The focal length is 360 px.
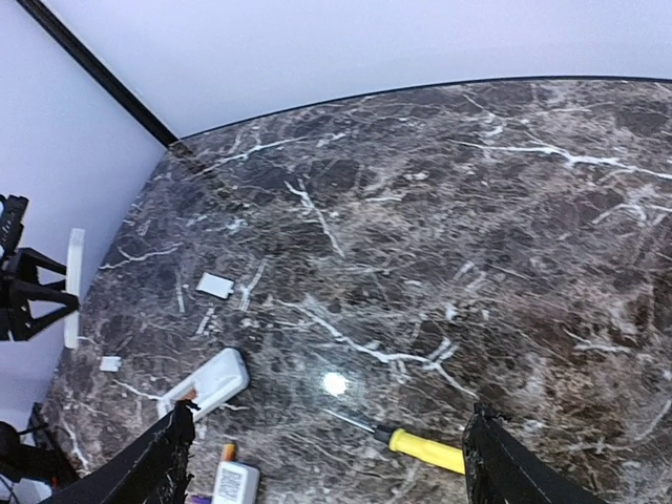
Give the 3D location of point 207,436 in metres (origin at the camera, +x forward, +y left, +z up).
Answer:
(0.341, 0.129, -0.199)

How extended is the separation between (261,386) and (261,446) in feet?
0.204

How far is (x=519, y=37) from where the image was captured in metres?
0.364

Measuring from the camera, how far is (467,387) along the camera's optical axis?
255mm

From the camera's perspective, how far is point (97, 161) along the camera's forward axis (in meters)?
0.693

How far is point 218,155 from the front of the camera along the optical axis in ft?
2.084

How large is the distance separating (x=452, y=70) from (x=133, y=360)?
626 mm

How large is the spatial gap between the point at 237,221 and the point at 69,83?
572mm

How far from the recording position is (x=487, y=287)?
289 mm

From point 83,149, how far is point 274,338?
65.5 centimetres

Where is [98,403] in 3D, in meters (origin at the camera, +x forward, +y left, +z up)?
(0.456, 0.360, -0.239)

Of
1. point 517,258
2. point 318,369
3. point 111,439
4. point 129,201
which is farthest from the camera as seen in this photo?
point 129,201

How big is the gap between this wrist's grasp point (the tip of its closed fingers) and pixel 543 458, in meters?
0.213

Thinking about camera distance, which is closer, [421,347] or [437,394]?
[437,394]

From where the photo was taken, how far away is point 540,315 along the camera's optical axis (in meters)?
0.254

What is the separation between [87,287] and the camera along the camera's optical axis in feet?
2.219

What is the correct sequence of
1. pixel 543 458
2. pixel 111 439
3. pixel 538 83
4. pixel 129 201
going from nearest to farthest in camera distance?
pixel 543 458, pixel 538 83, pixel 111 439, pixel 129 201

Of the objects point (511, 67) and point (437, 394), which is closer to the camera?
point (437, 394)

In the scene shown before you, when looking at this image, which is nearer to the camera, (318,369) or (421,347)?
(421,347)

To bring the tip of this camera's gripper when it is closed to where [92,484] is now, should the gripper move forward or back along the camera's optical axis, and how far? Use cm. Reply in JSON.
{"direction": "back", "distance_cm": 4.1}

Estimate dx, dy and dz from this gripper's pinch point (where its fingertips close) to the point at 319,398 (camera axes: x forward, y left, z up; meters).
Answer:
(0.216, 0.006, -0.081)

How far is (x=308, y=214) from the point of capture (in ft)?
1.436

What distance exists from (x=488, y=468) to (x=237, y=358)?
32.1cm

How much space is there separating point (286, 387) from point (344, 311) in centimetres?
9.5

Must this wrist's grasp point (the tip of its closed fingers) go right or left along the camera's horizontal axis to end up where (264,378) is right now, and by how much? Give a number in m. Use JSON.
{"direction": "left", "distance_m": 0.063}

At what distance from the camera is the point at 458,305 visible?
0.967 ft

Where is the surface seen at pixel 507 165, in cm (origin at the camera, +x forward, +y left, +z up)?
(33.9, -19.1, 9.2)
